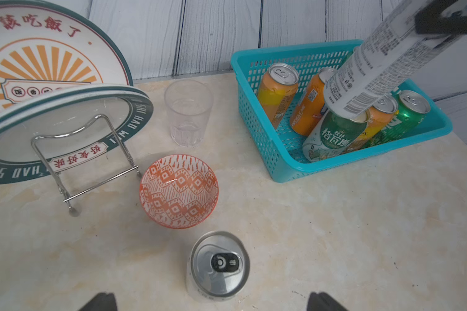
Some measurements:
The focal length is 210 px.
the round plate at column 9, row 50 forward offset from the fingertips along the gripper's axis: 18.5 centimeters.
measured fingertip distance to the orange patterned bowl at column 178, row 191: 26.0 centimeters.
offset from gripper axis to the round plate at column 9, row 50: Left: 20.1 centimeters and up: 10.4 centimeters.
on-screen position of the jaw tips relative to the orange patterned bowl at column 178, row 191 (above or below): Below.
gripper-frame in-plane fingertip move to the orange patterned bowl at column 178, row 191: Left: 4.5 centimeters and down: 8.6 centimeters.
